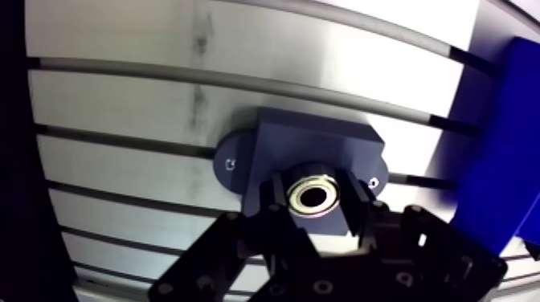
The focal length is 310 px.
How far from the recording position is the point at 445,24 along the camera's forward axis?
155 millimetres

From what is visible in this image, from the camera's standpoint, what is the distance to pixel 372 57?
168mm

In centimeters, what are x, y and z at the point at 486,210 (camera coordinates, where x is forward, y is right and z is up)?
(17.9, 16.8, -4.1)

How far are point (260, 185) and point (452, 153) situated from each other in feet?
0.50

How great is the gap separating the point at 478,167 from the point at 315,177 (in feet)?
0.46

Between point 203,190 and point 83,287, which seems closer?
point 203,190

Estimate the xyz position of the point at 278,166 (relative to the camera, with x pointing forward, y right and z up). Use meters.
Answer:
(0.175, 0.011, -0.007)

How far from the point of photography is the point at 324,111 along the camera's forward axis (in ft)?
0.61

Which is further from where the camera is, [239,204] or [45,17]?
[239,204]

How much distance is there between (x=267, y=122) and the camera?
16.4cm

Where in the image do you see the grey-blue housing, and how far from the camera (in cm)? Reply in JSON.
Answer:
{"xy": [317, 144], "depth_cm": 17.0}

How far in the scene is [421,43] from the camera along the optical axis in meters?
0.17

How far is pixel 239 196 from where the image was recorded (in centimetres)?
21.5

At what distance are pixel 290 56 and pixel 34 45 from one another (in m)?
0.17

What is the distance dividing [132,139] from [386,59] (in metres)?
0.17

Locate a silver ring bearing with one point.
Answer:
[313, 196]

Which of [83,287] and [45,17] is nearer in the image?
[45,17]

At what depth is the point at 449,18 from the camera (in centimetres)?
15.3

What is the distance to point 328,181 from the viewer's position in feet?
0.56
